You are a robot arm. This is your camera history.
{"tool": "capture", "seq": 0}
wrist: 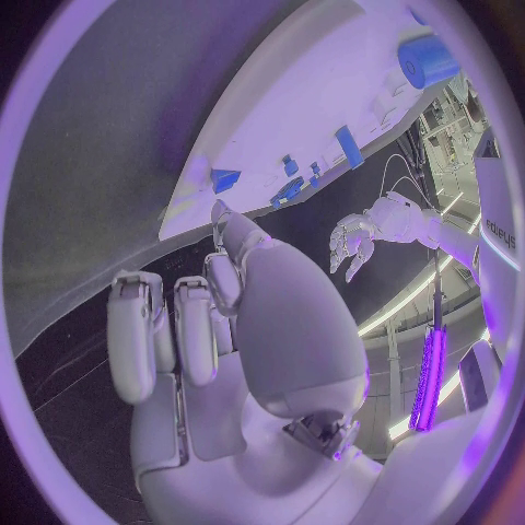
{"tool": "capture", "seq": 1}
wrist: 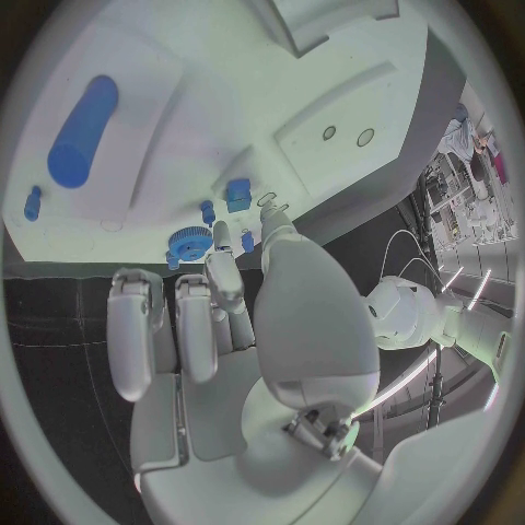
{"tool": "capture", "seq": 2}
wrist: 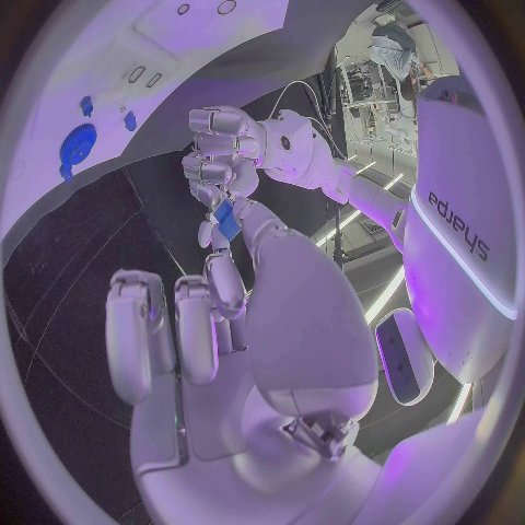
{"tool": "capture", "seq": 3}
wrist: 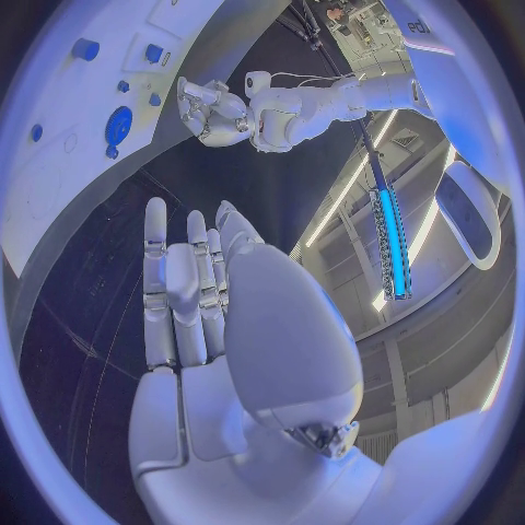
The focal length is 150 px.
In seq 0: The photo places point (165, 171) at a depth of 7.8 cm.
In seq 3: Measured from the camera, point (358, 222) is 245.1 cm away.
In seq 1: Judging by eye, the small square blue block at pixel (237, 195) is 12.2 cm from the camera.
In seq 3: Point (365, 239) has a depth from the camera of 226.0 cm.
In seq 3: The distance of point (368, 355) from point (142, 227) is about 238.9 cm.
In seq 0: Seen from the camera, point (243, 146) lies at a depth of 7.5 cm.
